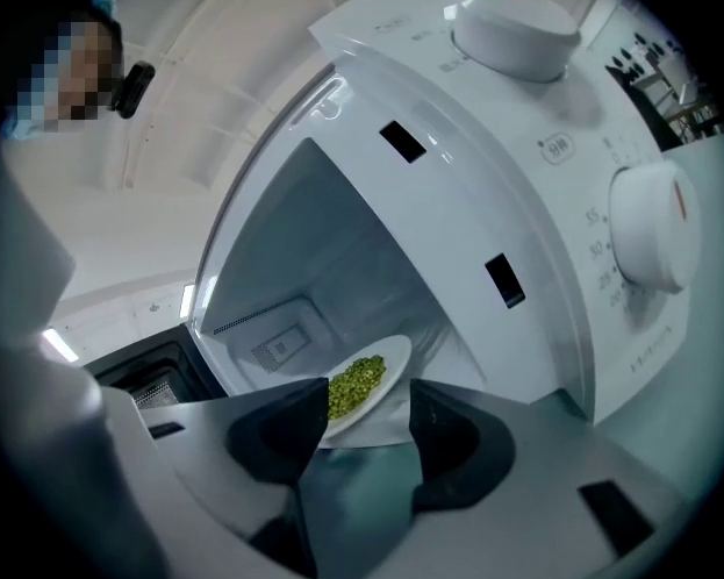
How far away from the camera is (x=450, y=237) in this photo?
70 millimetres

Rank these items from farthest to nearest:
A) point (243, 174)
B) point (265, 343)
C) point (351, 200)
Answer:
point (265, 343)
point (351, 200)
point (243, 174)

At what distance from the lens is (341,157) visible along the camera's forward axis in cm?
7.8

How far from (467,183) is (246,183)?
138 mm

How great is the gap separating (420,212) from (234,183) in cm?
13.4

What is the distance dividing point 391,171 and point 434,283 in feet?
0.183

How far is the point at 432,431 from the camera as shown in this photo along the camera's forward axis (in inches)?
2.59

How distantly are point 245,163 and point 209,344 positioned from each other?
24.6 cm

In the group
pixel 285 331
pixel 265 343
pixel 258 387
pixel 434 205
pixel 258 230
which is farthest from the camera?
pixel 285 331

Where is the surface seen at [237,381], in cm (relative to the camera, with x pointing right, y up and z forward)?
(-18.3, -13.5, 20.9)

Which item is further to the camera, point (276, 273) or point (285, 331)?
point (285, 331)

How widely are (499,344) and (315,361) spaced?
1.160 feet

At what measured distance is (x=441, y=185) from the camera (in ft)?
0.214

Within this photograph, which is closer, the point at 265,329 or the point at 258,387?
the point at 258,387

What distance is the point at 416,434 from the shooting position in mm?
79

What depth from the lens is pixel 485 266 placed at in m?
0.067

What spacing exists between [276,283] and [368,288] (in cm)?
19.6

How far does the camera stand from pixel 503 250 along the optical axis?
0.062m

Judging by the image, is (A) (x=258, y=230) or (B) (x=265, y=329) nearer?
(A) (x=258, y=230)

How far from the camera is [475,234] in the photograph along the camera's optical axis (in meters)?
0.065

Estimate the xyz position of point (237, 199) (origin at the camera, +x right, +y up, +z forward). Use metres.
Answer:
(-0.095, 0.069, 0.110)

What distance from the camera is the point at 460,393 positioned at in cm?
6.6

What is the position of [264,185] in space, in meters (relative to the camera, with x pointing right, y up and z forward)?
(-0.065, 0.069, 0.099)
